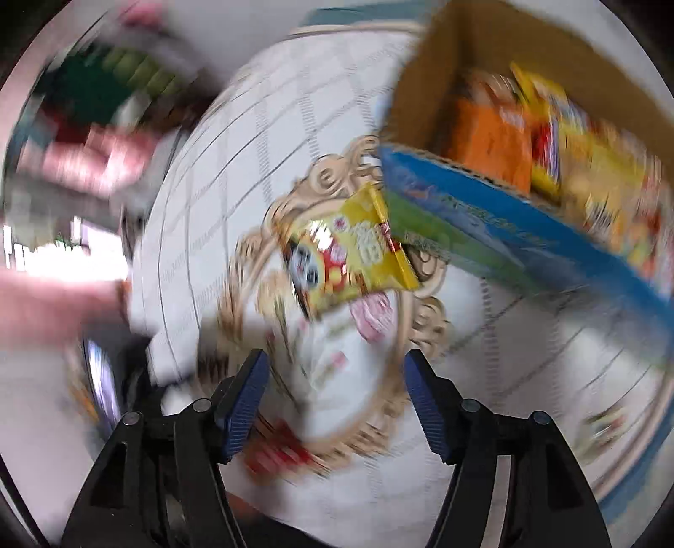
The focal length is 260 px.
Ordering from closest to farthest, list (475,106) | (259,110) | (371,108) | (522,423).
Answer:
(522,423)
(475,106)
(371,108)
(259,110)

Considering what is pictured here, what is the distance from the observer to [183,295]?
276 mm

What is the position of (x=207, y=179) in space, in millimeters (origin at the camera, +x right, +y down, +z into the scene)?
(-158, -132, 273)

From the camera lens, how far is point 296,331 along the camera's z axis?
0.230m

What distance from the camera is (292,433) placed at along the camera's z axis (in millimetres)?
234

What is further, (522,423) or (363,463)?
(363,463)

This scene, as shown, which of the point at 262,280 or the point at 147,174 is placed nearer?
the point at 262,280

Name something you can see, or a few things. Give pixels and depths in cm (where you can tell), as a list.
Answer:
- cardboard box (485, 198)
- yellow snack packet (350, 249): 21.1 cm

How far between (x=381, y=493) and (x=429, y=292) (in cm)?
20.6

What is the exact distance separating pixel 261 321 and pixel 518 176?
0.805 ft

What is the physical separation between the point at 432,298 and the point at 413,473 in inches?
6.49

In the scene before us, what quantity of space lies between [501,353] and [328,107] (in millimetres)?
278

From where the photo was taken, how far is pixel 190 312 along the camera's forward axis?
271mm

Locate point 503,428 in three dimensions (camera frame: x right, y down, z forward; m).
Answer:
(0.056, 0.048, 0.065)

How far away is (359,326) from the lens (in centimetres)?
21.0

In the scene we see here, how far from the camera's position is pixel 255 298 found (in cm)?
24.5

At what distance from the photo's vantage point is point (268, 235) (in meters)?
0.239

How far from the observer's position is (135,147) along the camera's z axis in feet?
4.285
